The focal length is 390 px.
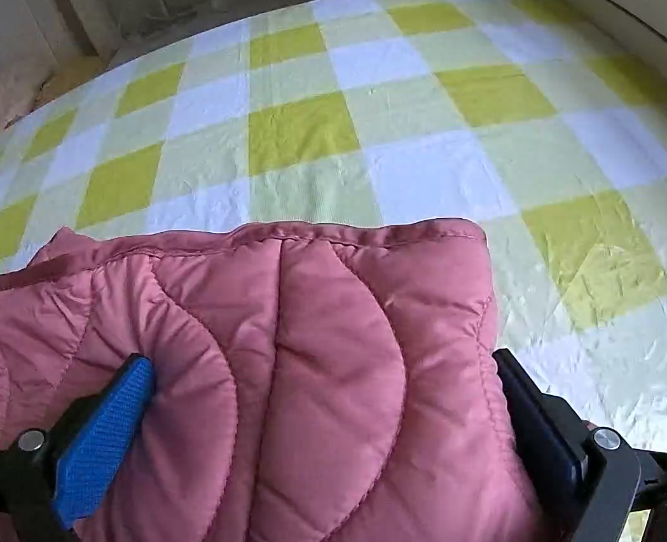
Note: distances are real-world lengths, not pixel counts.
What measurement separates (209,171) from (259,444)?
0.155 m

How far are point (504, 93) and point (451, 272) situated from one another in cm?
14.8

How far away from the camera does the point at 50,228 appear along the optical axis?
0.674 feet

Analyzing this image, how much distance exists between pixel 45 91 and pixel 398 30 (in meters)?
0.983

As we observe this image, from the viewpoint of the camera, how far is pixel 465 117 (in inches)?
7.50

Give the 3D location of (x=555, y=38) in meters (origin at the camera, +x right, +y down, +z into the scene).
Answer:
(0.172, -0.174, 0.225)

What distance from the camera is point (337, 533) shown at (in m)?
0.074

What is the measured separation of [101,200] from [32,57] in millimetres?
1073

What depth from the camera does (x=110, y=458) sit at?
7.5cm

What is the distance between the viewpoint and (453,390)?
0.093 m

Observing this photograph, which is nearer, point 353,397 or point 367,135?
point 353,397

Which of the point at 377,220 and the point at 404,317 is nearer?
the point at 404,317

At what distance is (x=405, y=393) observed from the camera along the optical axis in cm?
9.5

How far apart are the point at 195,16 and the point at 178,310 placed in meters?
0.932

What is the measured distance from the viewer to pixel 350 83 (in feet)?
0.729

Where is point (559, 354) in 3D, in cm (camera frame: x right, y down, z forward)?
(8.2, 3.1, 12.3)

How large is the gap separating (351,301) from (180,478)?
6.7 centimetres

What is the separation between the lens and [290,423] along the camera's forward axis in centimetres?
9.1

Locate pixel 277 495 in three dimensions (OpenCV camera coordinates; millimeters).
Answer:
(-13, 53, 81)

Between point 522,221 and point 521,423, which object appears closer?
point 521,423

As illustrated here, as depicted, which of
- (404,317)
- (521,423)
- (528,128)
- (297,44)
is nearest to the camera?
(521,423)

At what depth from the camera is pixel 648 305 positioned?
121 millimetres

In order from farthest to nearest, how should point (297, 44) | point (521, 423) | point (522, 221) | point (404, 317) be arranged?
1. point (297, 44)
2. point (522, 221)
3. point (404, 317)
4. point (521, 423)
